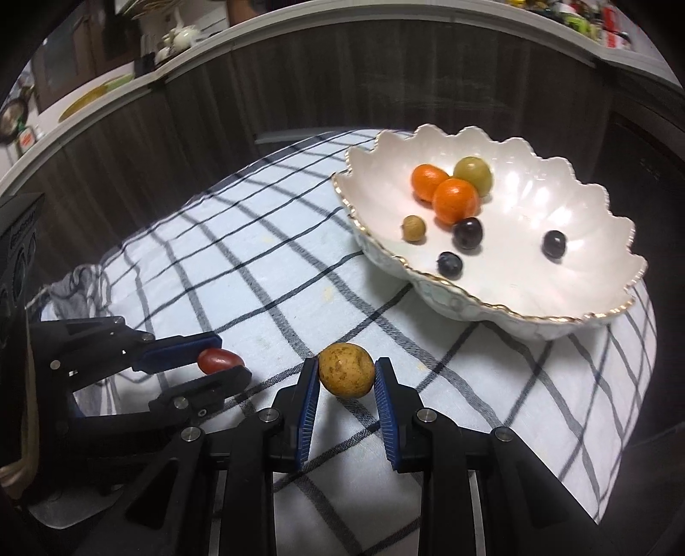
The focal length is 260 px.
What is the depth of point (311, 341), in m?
0.179
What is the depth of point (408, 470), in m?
0.065
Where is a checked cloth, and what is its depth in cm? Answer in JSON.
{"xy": [260, 261], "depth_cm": 23.6}
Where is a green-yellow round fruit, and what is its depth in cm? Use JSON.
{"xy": [346, 365], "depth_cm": 10.9}
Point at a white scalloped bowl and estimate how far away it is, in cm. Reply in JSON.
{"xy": [507, 284], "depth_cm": 18.2}
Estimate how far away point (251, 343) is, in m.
0.181
